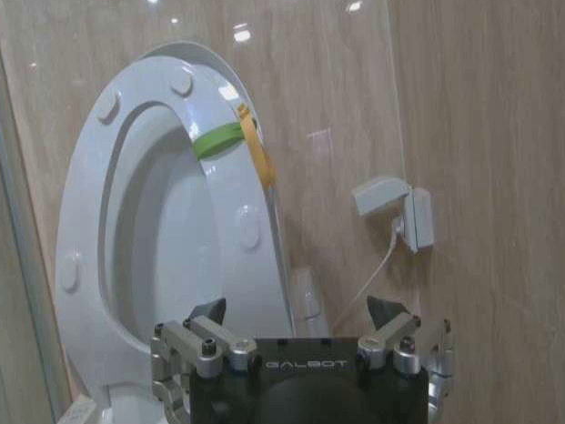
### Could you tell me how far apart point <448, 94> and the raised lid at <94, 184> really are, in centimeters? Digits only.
61.0

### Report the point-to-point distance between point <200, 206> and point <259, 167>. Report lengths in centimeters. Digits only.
16.0

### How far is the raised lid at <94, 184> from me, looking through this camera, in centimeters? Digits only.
48.4

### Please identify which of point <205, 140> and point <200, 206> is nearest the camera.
point <205, 140>

